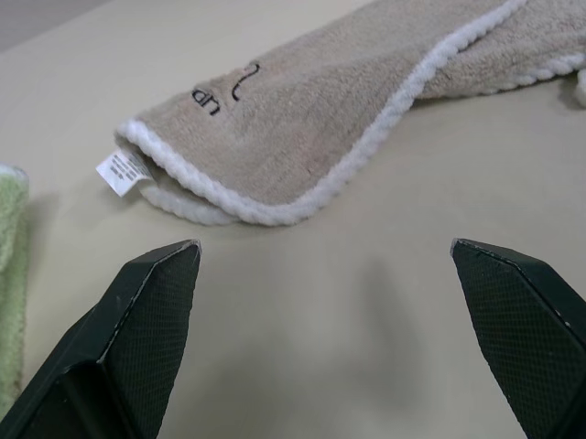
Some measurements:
The breadth of the white label at x=124, y=169 is about 0.022 metres.
